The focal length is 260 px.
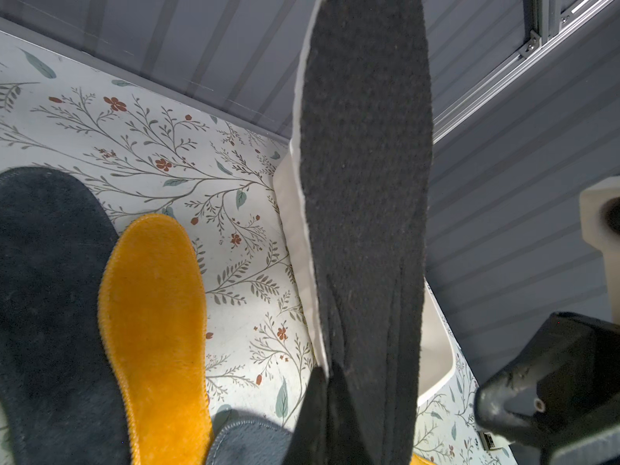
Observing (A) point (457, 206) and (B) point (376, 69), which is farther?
(A) point (457, 206)

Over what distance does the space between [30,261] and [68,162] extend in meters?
0.09

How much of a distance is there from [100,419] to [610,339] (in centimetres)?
28.1

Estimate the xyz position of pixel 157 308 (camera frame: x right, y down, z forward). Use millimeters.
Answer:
(-120, 56, 214)

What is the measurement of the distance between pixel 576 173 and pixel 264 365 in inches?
25.75

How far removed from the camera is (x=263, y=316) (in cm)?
28.7

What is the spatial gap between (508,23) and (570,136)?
242 millimetres

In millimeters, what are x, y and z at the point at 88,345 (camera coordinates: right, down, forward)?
(-143, 69, 179)

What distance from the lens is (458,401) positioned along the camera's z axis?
465 millimetres

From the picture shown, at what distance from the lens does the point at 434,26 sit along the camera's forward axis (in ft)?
1.42

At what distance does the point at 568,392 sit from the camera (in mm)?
122

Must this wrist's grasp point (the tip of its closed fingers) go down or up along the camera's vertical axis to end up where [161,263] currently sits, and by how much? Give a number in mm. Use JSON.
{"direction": "up", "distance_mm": 25}

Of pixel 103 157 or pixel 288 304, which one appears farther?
pixel 288 304

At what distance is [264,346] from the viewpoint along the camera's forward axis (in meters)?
0.27

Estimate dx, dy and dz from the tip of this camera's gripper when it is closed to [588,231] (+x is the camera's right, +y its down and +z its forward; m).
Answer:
(0.133, -0.051, 0.026)

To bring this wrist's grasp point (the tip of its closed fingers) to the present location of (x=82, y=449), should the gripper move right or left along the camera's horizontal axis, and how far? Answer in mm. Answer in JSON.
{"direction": "left", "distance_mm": 135}

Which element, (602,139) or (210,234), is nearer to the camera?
(210,234)

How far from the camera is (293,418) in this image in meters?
0.25

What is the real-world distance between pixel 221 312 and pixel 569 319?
0.852ft

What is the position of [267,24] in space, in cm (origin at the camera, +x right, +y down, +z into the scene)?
(-5.6, -26.1, 35.3)

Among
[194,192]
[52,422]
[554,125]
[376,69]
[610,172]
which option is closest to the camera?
[376,69]

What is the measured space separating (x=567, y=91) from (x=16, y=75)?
0.83m

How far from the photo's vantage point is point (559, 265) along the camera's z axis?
496 mm

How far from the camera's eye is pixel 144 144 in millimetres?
292

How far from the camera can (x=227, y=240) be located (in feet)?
0.99

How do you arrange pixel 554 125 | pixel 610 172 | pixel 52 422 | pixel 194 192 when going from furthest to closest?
1. pixel 554 125
2. pixel 610 172
3. pixel 194 192
4. pixel 52 422

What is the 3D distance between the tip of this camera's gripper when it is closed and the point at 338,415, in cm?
2.5
